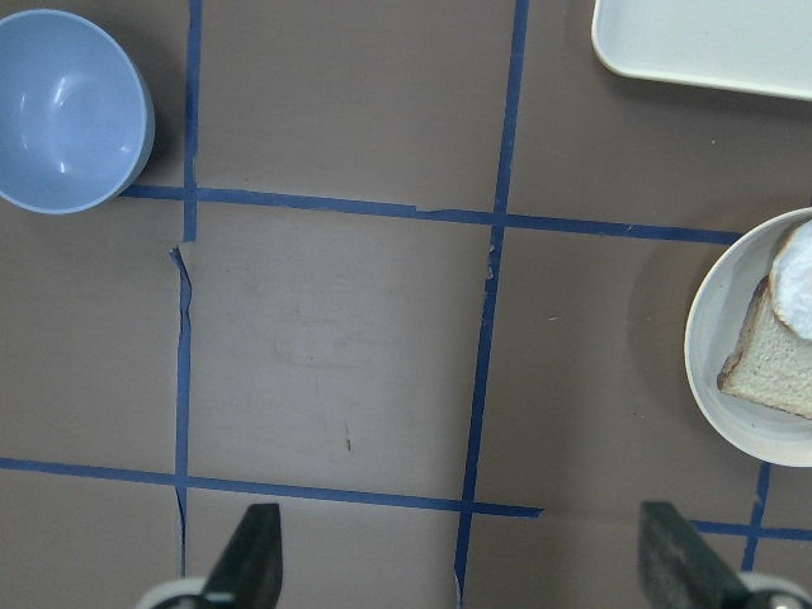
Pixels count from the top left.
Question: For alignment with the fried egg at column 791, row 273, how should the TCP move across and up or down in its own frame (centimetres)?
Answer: 26.5 cm right and 5.1 cm up

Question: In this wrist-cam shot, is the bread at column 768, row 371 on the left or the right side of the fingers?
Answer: right

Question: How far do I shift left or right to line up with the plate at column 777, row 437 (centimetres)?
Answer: 27.8 cm right

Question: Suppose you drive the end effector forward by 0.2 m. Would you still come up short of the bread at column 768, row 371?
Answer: yes

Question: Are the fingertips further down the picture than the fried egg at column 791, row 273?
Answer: yes

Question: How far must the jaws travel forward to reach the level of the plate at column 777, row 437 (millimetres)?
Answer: ~302 mm

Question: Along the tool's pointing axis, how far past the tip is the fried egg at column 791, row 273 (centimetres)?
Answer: ~28.0 cm

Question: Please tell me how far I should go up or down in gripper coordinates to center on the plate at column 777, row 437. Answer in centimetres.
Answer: 8.1 cm down

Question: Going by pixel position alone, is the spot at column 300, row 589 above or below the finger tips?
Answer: below

